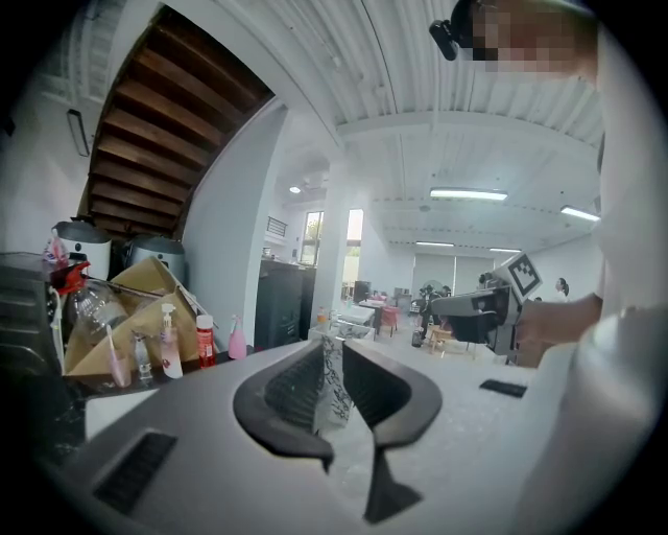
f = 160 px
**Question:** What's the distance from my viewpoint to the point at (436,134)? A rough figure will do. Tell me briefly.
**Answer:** Looks like 4 feet.

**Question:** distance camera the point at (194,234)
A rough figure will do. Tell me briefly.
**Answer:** The camera is 5 feet from the point at (194,234).

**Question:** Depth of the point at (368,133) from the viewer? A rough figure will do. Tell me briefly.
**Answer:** I'd estimate 4 feet.

